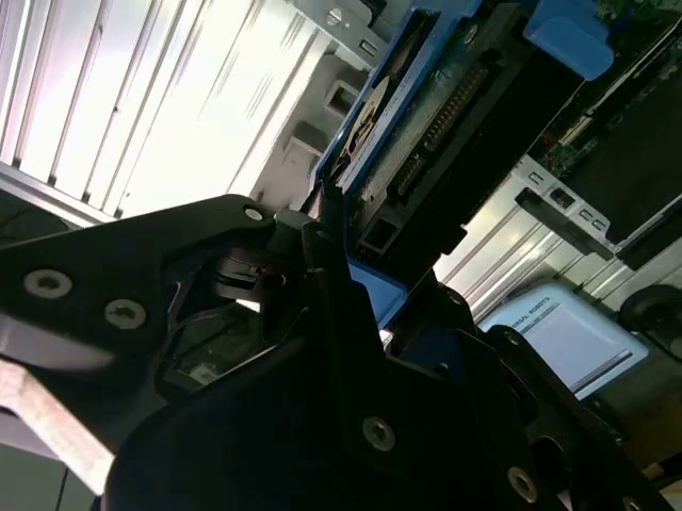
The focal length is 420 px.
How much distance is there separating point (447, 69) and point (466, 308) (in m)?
0.07

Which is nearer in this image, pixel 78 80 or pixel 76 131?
pixel 78 80

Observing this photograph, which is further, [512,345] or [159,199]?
[159,199]

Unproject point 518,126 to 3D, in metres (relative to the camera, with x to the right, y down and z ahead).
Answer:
(0.045, -0.032, 0.106)

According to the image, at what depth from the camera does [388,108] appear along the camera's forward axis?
152 millimetres

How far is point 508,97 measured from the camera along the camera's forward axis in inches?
4.06

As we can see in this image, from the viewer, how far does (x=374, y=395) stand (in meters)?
0.07

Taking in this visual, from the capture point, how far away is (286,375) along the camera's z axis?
7.4cm

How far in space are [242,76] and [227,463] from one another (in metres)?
0.44

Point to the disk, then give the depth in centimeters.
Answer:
(458,108), 11.0 centimeters

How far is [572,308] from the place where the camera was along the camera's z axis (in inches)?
21.52

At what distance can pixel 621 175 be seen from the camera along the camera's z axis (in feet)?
1.28

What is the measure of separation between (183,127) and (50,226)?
52.28 inches

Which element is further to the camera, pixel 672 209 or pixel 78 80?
pixel 78 80

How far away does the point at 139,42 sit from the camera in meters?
0.41

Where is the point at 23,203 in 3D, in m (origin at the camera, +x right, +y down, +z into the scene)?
(-1.085, -0.171, 1.440)

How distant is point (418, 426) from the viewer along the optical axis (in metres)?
0.07

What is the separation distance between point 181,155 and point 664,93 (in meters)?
0.50
